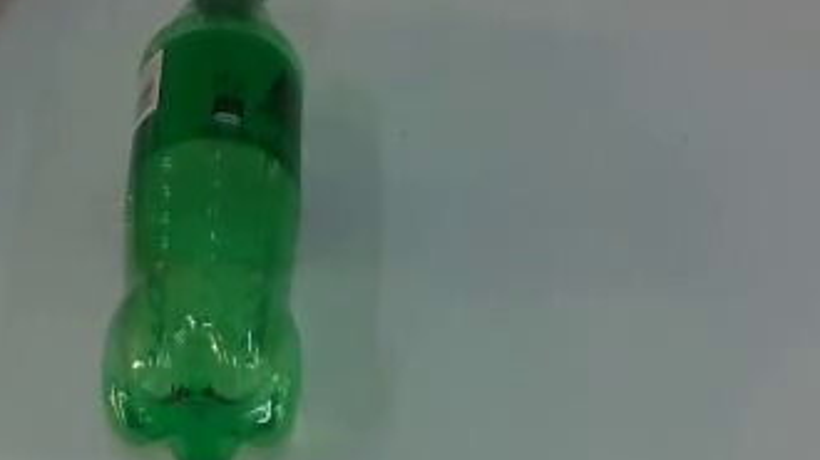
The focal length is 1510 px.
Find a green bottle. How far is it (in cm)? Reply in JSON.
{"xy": [200, 354], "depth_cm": 45.0}
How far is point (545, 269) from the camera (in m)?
0.54
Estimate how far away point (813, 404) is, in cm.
50.0
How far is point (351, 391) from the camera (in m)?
0.51
